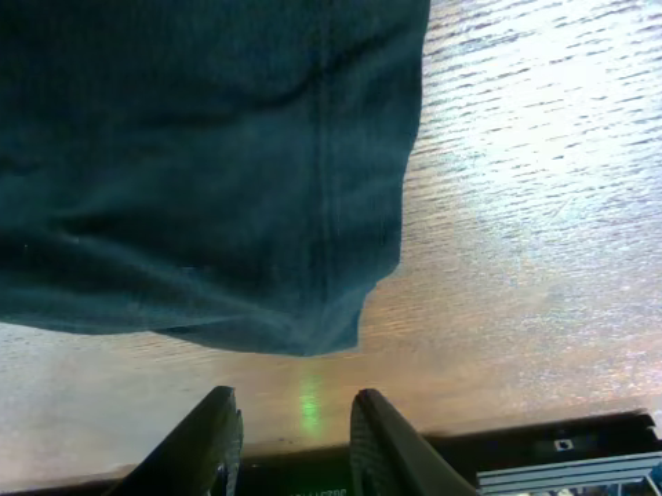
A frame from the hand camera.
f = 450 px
> Along the gripper's pointing direction, how far is the fingertip plane from the black fabric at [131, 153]? Answer in cm. Roughly is fine.
4
> For alignment with the black fabric, would you move the gripper left or right?
left
